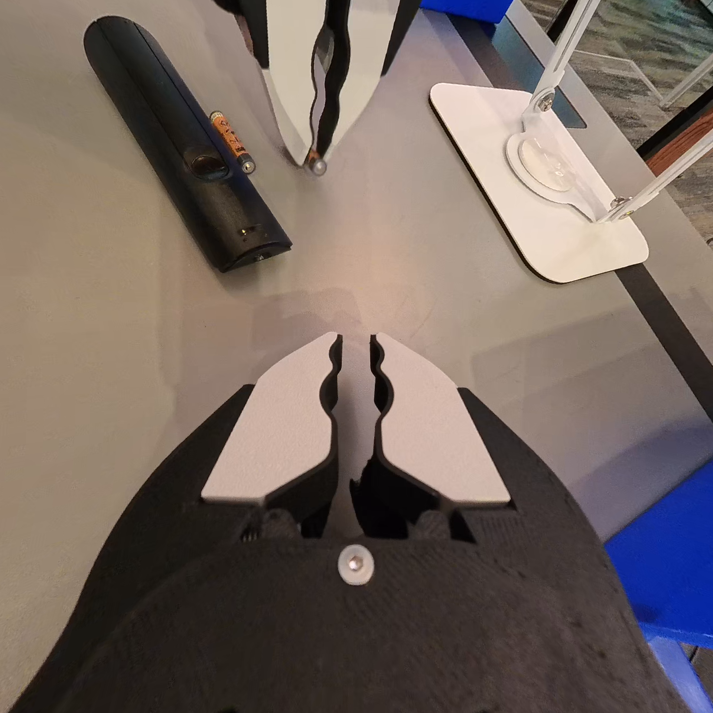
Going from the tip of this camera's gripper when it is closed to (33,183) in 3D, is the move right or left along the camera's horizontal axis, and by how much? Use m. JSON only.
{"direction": "left", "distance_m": 0.164}

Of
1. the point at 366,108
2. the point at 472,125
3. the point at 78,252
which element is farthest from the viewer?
the point at 472,125

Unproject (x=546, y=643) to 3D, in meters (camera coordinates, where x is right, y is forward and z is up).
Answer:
(0.026, 0.042, -0.040)

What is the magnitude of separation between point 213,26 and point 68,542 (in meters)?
0.345

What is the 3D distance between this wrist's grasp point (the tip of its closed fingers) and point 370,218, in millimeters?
108

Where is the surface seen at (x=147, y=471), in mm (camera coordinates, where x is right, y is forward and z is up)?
(-86, 124, -48)

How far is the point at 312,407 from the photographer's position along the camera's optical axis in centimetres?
8.6

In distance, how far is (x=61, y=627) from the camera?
102 millimetres

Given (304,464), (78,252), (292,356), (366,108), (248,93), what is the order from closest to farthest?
(304,464) → (292,356) → (78,252) → (248,93) → (366,108)

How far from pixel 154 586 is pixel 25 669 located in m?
0.108

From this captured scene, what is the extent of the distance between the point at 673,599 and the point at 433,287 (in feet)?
0.581

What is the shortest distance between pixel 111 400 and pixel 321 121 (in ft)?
0.622

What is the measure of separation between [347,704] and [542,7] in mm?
4441

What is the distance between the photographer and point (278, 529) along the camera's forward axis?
0.187 feet

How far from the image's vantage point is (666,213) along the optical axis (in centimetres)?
33.3

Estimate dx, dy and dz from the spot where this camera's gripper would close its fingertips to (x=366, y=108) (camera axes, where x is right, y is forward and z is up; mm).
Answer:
(8, 105, 197)

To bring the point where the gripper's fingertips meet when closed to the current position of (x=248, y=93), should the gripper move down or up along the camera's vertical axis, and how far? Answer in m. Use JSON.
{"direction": "up", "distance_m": 0.182}

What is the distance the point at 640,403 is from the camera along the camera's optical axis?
0.218m

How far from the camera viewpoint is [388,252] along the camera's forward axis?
20.1 cm

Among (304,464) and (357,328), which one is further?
(357,328)

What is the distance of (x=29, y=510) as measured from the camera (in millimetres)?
110

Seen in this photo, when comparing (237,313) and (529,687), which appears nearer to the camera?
(529,687)

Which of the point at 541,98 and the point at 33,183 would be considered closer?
the point at 33,183

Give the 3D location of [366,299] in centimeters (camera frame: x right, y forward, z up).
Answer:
(0.6, 18.4, 3.5)

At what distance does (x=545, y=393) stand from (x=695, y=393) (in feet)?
0.502

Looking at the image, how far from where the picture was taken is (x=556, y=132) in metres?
0.318

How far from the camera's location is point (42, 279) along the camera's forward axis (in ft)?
0.452
